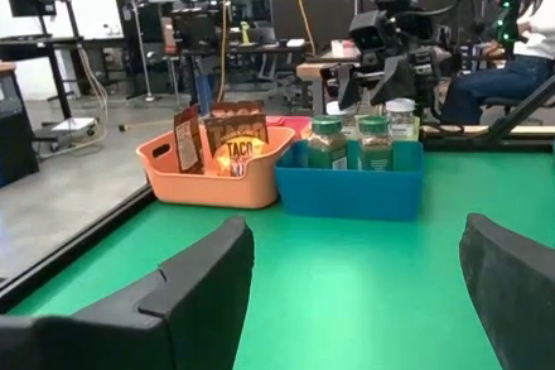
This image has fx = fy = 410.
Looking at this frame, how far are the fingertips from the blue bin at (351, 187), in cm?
40.6 cm
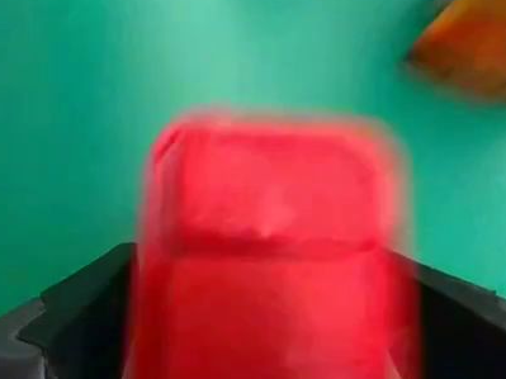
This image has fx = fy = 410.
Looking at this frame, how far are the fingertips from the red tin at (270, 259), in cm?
3.4 cm
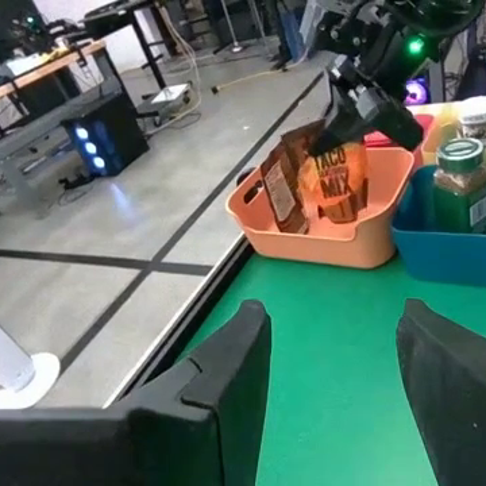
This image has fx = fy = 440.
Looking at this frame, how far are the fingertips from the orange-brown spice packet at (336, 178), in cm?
37.8 cm
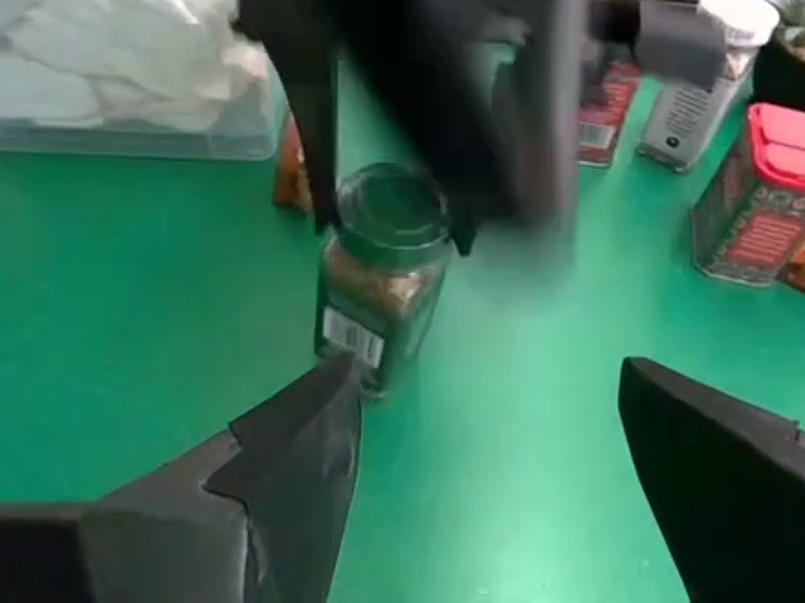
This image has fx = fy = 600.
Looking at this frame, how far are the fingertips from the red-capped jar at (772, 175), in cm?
25.9 cm
